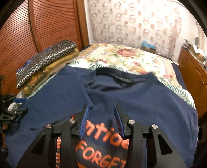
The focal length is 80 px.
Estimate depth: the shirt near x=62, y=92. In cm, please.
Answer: I'd estimate 18.8cm.
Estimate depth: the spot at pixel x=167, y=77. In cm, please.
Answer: I'd estimate 60.3cm.
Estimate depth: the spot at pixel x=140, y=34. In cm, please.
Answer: I'd estimate 137.8cm.
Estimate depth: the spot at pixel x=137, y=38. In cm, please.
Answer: I'd estimate 147.4cm.
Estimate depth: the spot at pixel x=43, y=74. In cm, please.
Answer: I'd estimate 23.2cm.
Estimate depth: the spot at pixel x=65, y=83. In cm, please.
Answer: I'd estimate 20.7cm.
